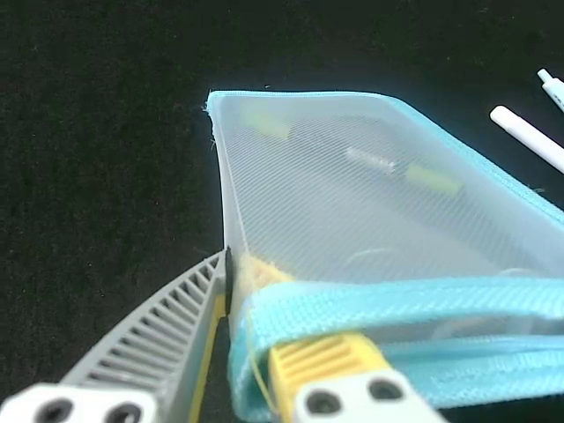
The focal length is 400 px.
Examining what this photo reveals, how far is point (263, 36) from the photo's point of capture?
317 mm

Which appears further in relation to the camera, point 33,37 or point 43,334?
point 33,37

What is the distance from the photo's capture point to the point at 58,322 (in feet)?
0.757

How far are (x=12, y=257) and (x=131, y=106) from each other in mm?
126

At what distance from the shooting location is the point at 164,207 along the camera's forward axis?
10.18 inches

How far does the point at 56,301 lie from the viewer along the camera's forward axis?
236 millimetres

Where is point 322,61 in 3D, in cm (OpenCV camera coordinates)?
(3.8, -11.1, 30.8)

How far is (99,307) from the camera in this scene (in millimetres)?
234

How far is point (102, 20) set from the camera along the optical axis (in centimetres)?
32.2

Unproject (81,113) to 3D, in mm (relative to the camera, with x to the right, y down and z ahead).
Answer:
(-136, -66, 287)

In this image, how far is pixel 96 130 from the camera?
0.281 m

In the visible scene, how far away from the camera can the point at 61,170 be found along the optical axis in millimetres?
269

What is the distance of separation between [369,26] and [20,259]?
30.0cm

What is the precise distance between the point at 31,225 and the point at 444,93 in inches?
11.76

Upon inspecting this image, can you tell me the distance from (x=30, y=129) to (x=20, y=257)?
0.095 metres

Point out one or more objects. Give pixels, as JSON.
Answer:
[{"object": "pouch", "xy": [370, 203]}]
